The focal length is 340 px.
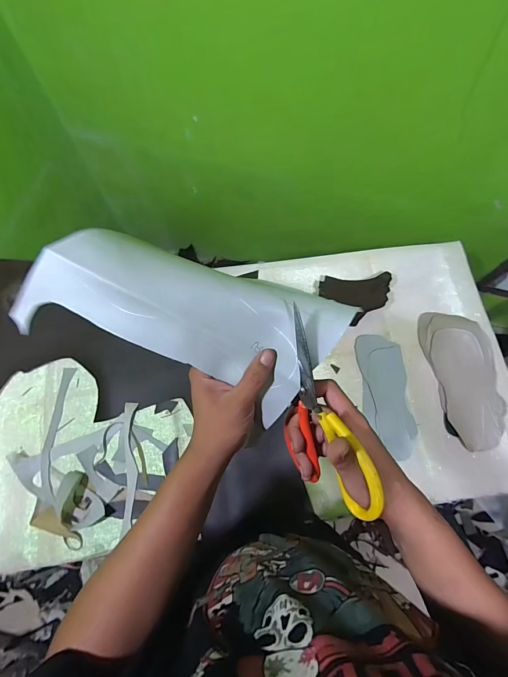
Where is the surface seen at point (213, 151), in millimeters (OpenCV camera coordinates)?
(-127, -594, 1087)

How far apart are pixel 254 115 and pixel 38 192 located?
2.277ft

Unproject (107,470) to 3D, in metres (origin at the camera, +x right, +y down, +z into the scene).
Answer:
(-0.304, 0.273, 0.707)

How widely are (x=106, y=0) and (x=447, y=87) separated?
0.769 m

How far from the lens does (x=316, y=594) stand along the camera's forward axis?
313 millimetres

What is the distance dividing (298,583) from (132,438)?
0.496 metres

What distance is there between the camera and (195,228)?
147.5cm

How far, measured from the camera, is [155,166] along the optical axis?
1204 millimetres

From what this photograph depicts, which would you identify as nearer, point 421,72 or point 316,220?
point 421,72

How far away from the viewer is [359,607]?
0.941 feet

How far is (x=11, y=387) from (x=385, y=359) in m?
0.826

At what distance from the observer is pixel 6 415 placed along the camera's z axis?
72.7cm

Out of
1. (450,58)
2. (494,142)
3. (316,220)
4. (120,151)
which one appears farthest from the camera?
(316,220)

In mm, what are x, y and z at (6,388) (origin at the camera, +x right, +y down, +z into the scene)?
(-533, 108, 739)

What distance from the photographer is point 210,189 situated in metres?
1.273

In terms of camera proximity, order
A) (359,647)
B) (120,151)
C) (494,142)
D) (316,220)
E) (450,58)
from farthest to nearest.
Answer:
(316,220) > (120,151) > (494,142) > (450,58) > (359,647)

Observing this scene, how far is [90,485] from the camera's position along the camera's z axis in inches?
27.28

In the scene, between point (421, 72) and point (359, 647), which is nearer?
point (359, 647)

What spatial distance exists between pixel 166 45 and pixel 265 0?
0.241 metres

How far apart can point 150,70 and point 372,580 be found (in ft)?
3.667

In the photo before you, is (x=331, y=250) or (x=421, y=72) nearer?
(x=421, y=72)

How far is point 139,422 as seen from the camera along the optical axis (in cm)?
73.6

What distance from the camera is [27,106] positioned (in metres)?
0.937
